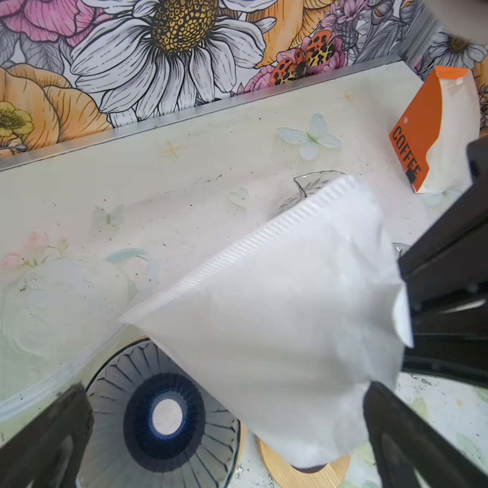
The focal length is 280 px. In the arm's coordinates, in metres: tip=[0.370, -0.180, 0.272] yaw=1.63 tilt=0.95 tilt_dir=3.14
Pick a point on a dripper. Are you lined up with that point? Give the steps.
Dripper: at (160, 416)
Where the gripper would land if lowered straight down: (210, 401)
Gap right in the image ~ -0.039 m
Gap up in the image ~ -0.010 m
Image right, in the arm's axes = (cos(yaw), sin(yaw)) = (cos(1.63), sin(1.63)) = (-0.059, 0.998)
Image up, in the arm's axes = (-sin(yaw), cos(yaw)) = (-0.998, -0.059)
Move = gap right * image right + gap up * image up = -0.039 * (-0.059, 0.998) + (-0.010) * (-0.998, -0.059) = (0.012, -0.038) m
Target = tip + move = (0.370, -0.180) + (0.012, -0.038) = (0.382, -0.218) m
Length of the move = sqrt(0.012**2 + (-0.038)**2) = 0.040 m
Lined up (within 0.02 m)? 0.040 >= 0.02, so no
